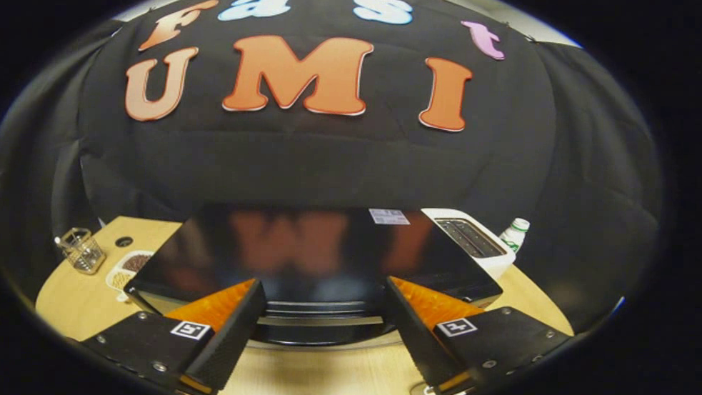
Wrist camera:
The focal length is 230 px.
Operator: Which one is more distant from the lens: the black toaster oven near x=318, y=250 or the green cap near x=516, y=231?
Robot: the green cap
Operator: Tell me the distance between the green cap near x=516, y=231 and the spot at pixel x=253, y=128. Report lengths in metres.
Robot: 0.680 m
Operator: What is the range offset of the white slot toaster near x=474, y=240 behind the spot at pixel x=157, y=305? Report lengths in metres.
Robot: 0.255 m
